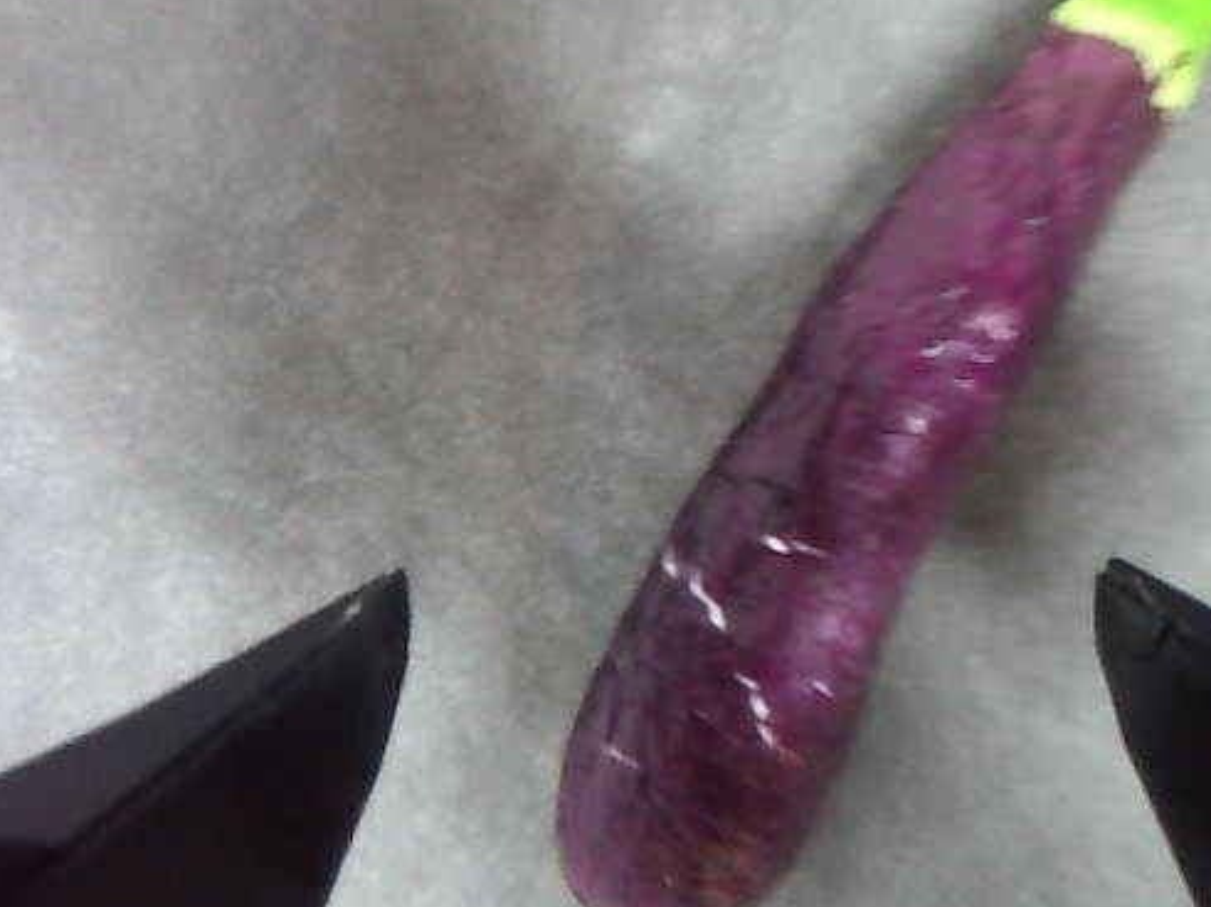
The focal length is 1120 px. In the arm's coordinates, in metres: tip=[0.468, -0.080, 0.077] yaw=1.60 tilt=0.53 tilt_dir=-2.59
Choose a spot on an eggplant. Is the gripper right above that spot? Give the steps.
Eggplant: at (876, 459)
Spot straight below the gripper: (811, 581)
Error right in the picture ≈ 0.009 m
Error up in the picture ≈ 0.018 m
Picture right, in the arm's axes = (cos(yaw), sin(yaw)) = (cos(1.60), sin(1.60)) = (-0.029, 1.000)
Picture up, in the arm's axes = (-sin(yaw), cos(yaw)) = (-1.000, -0.029)
Move = error right × picture right + error up × picture up = 0.009 × (-0.029, 1.000) + 0.018 × (-1.000, -0.029) = (-0.018, 0.008) m
New position = tip + move = (0.468, -0.080) + (-0.018, 0.008) = (0.450, -0.072) m
Distance to move = √((-0.018)² + 0.008²) = 0.01970 m
Lined up (within 0.02 m)? 0.01970 < 0.02, so yes
